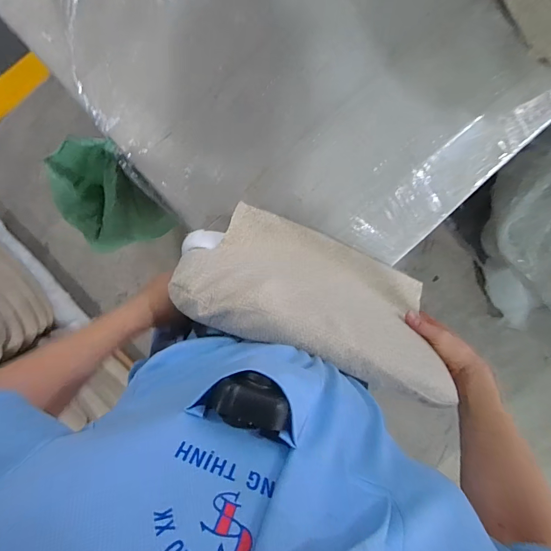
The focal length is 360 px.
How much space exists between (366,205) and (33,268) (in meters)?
1.186

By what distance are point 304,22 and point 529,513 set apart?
736 millimetres

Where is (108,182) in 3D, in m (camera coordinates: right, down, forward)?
(-0.323, -0.180, 0.686)

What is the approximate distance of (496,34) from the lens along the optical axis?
59.7 centimetres

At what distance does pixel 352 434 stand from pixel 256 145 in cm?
47.0

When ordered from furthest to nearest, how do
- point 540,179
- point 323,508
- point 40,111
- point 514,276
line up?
point 40,111 > point 514,276 > point 540,179 > point 323,508

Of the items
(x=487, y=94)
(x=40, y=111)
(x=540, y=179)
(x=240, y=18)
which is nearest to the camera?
(x=240, y=18)

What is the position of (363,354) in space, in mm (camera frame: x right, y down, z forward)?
(108, 96, 434)

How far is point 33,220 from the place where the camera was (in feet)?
4.312

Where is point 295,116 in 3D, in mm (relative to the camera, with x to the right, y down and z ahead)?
(33, -264, 591)

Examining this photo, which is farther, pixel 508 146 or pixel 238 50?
pixel 508 146

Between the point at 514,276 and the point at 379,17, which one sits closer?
the point at 379,17

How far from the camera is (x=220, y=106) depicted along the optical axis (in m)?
0.581

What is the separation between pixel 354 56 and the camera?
587 millimetres

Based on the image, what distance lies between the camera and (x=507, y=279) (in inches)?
48.56

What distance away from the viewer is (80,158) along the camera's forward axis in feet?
2.188

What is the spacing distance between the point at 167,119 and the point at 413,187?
436 millimetres

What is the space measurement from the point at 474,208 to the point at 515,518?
1146 millimetres

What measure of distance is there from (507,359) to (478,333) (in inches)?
7.04

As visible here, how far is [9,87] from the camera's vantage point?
1.339 metres

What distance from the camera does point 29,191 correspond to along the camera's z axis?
4.250 feet

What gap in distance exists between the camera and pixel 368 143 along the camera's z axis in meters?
0.603

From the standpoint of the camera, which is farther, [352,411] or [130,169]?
[130,169]
